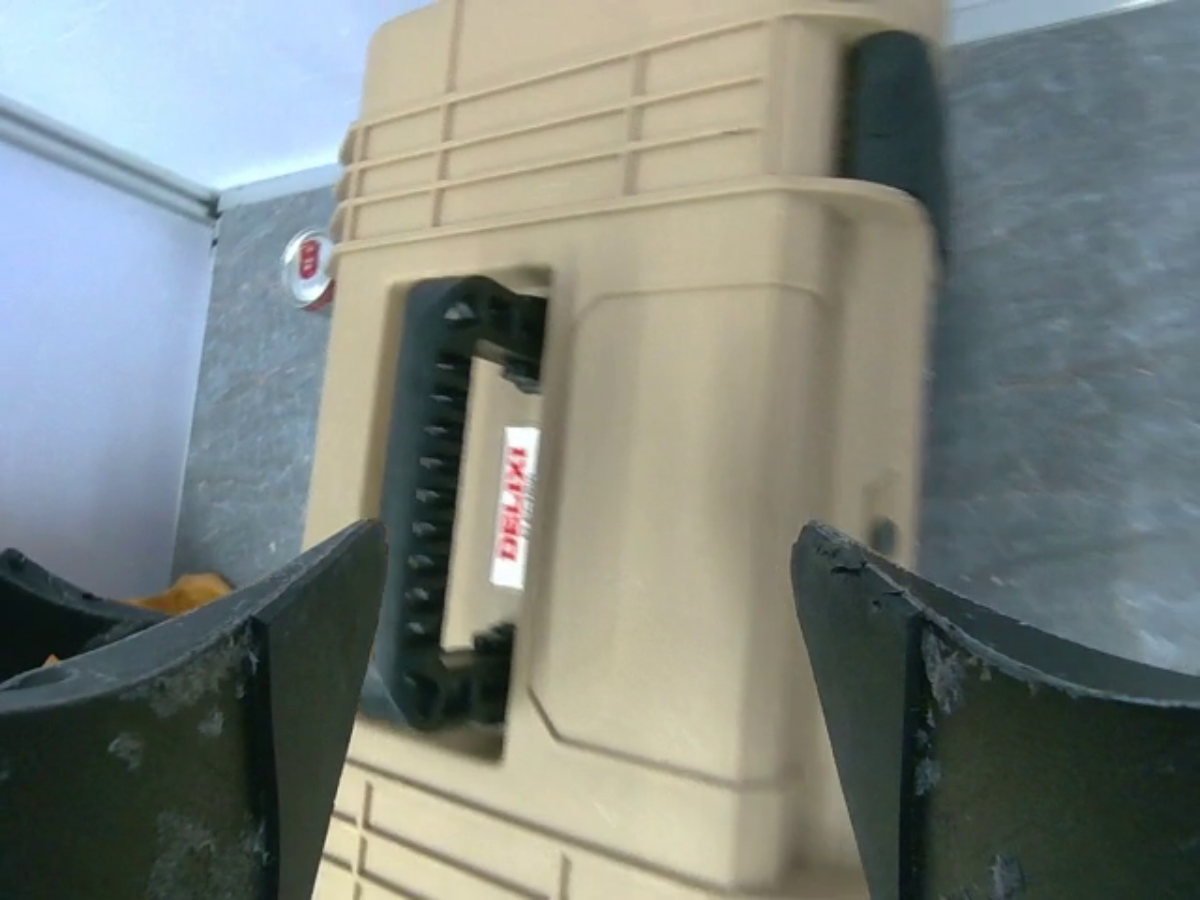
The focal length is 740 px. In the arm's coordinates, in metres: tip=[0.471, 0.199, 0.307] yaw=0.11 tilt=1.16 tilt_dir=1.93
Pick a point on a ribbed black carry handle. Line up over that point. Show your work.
Ribbed black carry handle: at (460, 319)
Going straight down, the gripper lands at: (713, 558)
Error right in the image ≈ -0.062 m
Error up in the image ≈ 0.072 m
Image right, in the arm's axes = (cos(yaw), sin(yaw)) = (cos(0.11), sin(0.11)) = (0.994, 0.110)
Image up, in the arm's axes = (-sin(yaw), cos(yaw)) = (-0.110, 0.994)
Move = error right · image right + error up · image up = -0.062 · (0.994, 0.110) + 0.072 · (-0.110, 0.994) = (-0.070, 0.065) m
Target = tip + move = (0.471, 0.199) + (-0.070, 0.065) = (0.401, 0.264) m
Distance to move = √((-0.070)² + 0.065²) = 0.096 m
Lined up before the move (within 0.02 m)? 0.096 ≥ 0.02, so no
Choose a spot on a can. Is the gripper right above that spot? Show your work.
Can: at (310, 252)
Going straight down, the gripper lands at: (713, 558)
Error right in the image ≈ -0.282 m
Error up in the image ≈ 0.205 m
Image right, in the arm's axes = (cos(yaw), sin(yaw)) = (cos(0.11), sin(0.11)) = (0.994, 0.110)
Image up, in the arm's axes = (-sin(yaw), cos(yaw)) = (-0.110, 0.994)
Move = error right · image right + error up · image up = -0.282 · (0.994, 0.110) + 0.205 · (-0.110, 0.994) = (-0.303, 0.173) m
Target = tip + move = (0.471, 0.199) + (-0.303, 0.173) = (0.168, 0.372) m
Distance to move = √((-0.303)² + 0.173²) = 0.349 m
Lined up (within 0.02 m)? 0.349 ≥ 0.02, so no
